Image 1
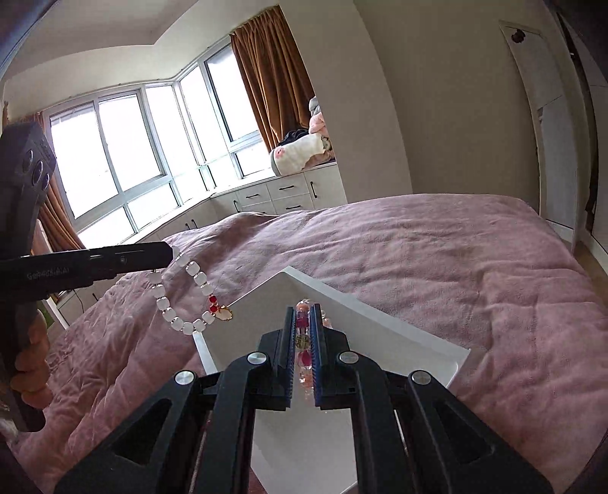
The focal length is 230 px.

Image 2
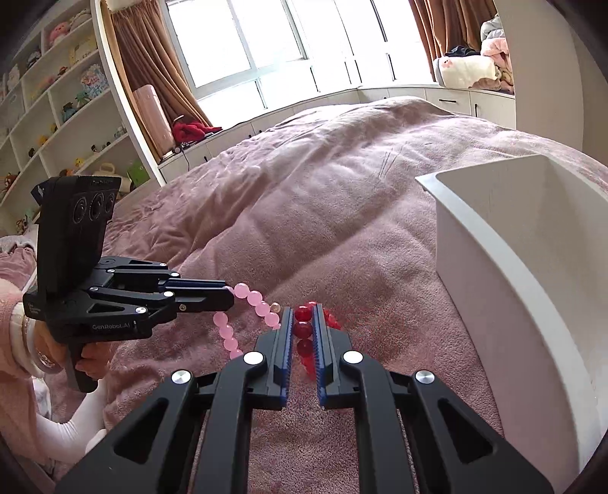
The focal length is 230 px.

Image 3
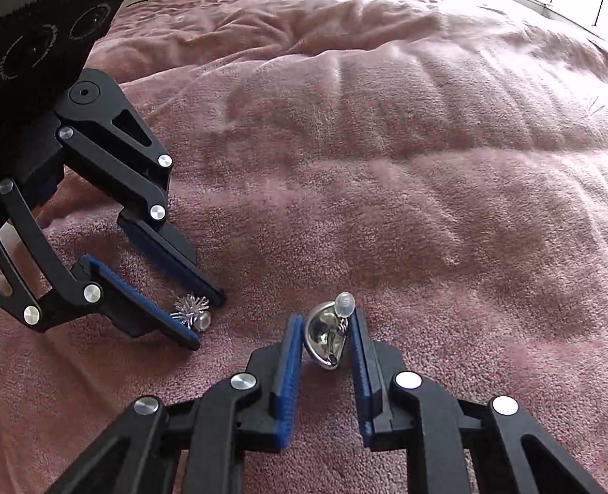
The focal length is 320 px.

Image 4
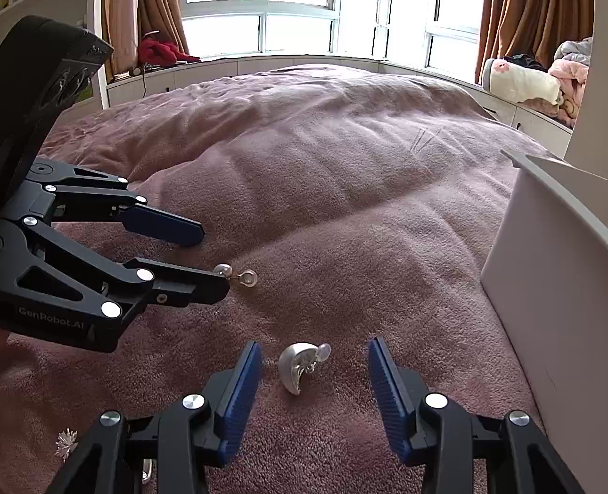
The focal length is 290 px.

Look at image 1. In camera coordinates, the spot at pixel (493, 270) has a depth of 300 mm.
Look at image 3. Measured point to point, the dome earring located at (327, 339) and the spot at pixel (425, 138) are 141 mm apart.
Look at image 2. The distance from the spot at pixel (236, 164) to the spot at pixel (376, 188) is 542 mm.
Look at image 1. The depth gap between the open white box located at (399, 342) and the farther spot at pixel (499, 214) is 226 mm.
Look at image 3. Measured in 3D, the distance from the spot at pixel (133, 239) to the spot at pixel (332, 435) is 116 mm.
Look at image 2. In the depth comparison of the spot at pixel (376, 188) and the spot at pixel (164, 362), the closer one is the spot at pixel (164, 362).
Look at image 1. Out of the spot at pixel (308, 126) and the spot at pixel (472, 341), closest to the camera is the spot at pixel (472, 341).
